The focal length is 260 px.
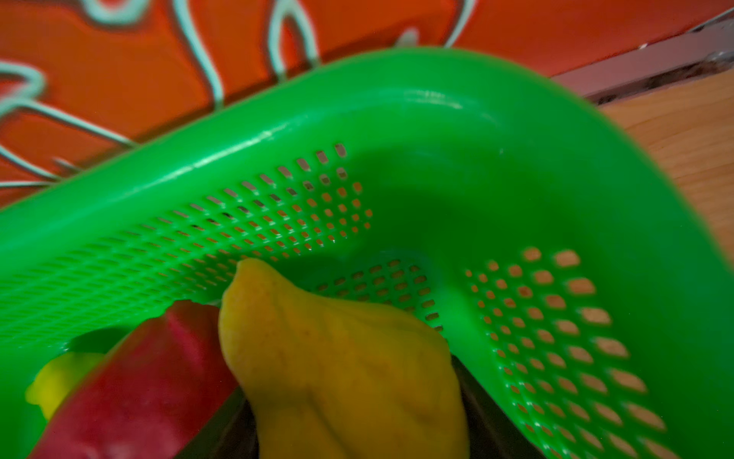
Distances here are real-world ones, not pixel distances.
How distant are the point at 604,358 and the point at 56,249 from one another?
18.9 cm

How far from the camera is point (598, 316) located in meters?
0.074

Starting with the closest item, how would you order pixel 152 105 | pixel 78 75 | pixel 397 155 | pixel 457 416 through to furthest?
pixel 457 416 < pixel 397 155 < pixel 78 75 < pixel 152 105

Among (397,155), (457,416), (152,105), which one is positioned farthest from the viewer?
(152,105)

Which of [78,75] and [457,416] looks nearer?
[457,416]

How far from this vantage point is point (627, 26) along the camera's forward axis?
0.499 ft

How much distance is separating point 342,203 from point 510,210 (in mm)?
67

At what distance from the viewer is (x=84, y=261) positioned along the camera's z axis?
0.108 meters

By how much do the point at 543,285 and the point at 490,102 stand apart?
0.194 ft

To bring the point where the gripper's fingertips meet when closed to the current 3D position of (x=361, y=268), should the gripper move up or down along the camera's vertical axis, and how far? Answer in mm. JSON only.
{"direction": "up", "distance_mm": 26}

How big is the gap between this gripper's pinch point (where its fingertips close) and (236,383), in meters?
0.051

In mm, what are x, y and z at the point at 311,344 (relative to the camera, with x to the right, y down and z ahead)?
(-14, 32, 74)

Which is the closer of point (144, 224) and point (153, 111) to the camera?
point (144, 224)

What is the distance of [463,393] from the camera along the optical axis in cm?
8.1

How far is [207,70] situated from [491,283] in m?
0.167

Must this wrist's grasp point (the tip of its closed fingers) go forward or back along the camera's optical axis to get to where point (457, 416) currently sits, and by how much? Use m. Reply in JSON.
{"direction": "back", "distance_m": 0.020}

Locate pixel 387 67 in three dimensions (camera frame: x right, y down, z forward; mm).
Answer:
(8, -43, 75)

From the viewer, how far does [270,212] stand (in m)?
0.112

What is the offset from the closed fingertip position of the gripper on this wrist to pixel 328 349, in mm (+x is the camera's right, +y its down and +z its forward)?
(-10, -17, -21)

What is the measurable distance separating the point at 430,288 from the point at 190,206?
12.4cm

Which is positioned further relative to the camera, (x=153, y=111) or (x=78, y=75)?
(x=153, y=111)

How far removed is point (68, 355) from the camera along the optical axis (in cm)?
16.6

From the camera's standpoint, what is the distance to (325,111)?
80 millimetres

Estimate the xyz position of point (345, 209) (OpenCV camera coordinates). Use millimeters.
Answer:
(-7, -7, 122)

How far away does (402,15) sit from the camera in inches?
4.88

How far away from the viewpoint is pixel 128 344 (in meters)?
0.114

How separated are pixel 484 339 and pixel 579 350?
52 millimetres
